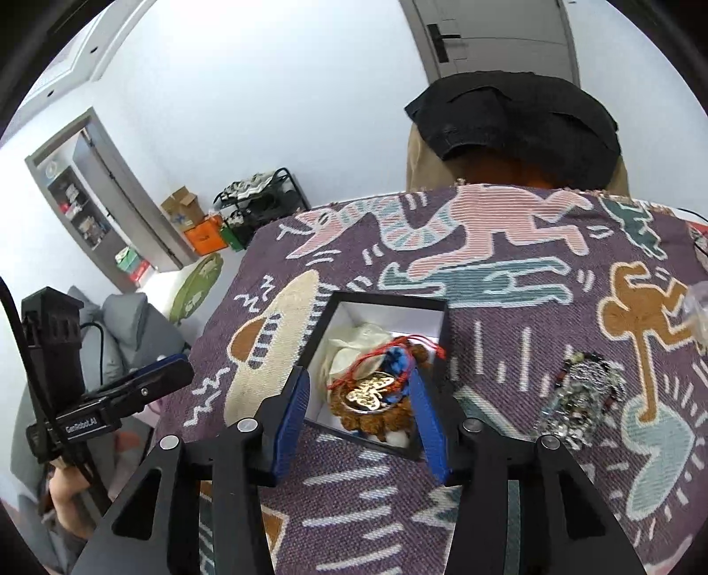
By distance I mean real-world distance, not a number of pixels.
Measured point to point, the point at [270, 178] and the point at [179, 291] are 141.6 centimetres apart.
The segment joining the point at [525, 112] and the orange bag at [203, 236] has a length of 258.4 centimetres.
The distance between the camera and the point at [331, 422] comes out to 22.1 centimetres.
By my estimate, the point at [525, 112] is 36.5 centimetres from the camera.
